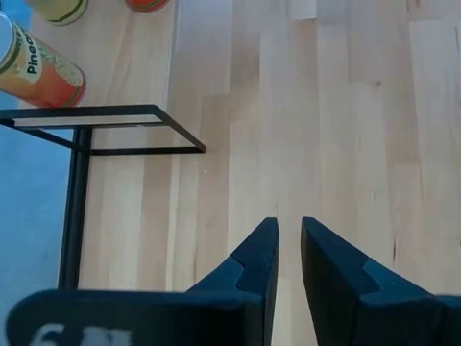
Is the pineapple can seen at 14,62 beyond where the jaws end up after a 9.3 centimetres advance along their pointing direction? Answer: Yes
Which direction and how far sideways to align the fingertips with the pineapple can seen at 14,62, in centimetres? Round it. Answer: left 24
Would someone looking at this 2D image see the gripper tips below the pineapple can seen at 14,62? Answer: Yes
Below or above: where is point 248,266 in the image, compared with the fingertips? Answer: Below
